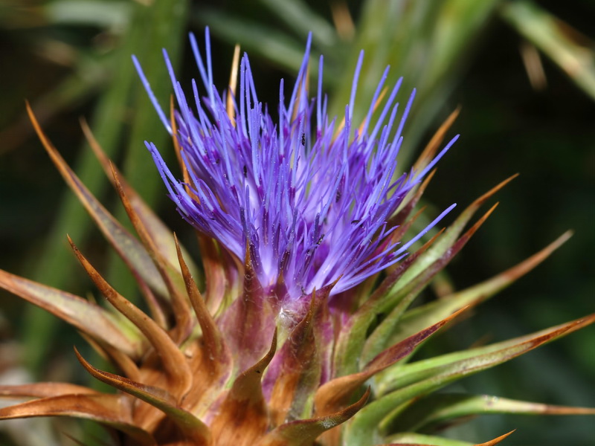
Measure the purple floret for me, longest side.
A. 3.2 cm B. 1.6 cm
A.
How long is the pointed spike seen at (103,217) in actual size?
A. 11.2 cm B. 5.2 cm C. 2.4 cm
C.
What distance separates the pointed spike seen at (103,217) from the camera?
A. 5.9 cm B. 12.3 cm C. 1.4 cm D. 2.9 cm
B.
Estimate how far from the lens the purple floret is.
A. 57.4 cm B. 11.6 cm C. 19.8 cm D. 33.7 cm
B.
